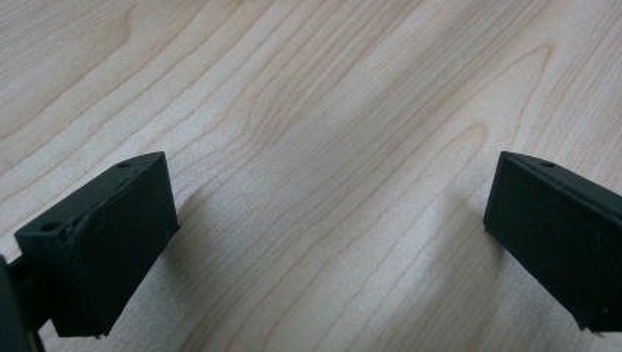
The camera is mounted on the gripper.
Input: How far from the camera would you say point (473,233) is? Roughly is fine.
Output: 4 in
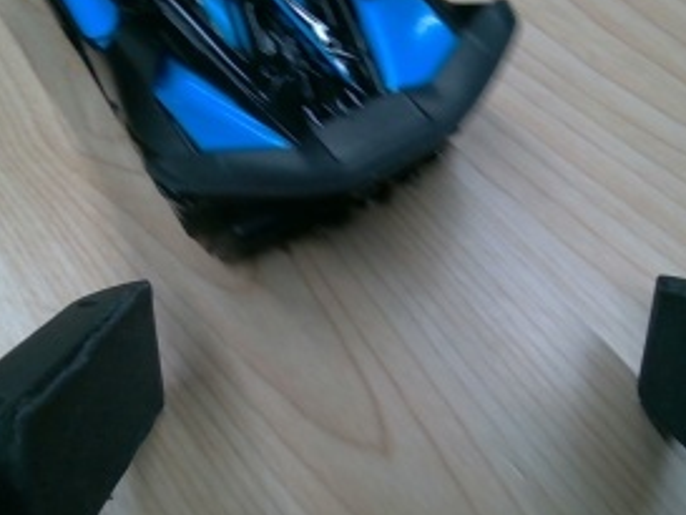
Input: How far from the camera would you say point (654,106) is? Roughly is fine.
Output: 5 in
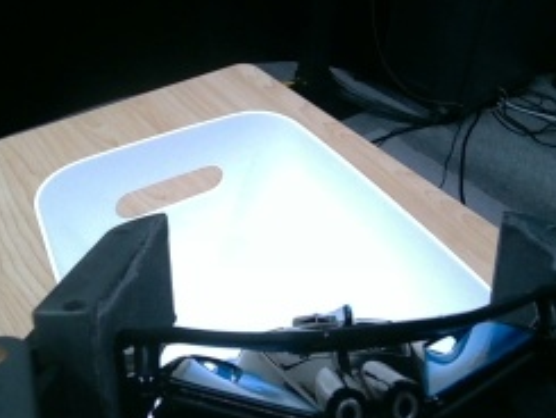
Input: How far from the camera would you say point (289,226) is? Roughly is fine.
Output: 16 in
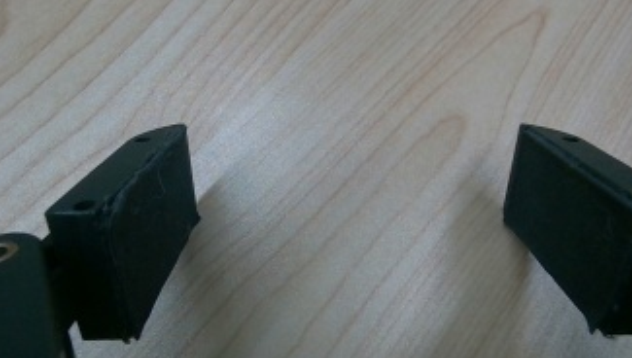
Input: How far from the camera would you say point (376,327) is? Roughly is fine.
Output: 4 in
